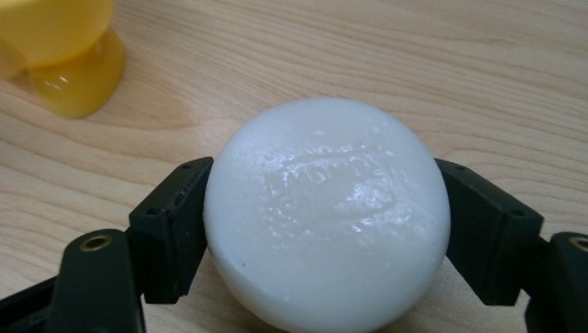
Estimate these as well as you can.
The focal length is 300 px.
The camera sees the white soap-like puck @ (326, 214) at a depth of 7.1 cm.
The 3D distance between the point at (337, 24) and the white soap-like puck @ (326, 214) comes to 11.9 cm.
Seen from the camera, the point at (337, 24) lies at a depth of 15.4 cm.
The point at (488, 271) lies at roughly 7.0 cm from the camera.
The z-distance from the camera to the point at (293, 283) is 6.7 cm.
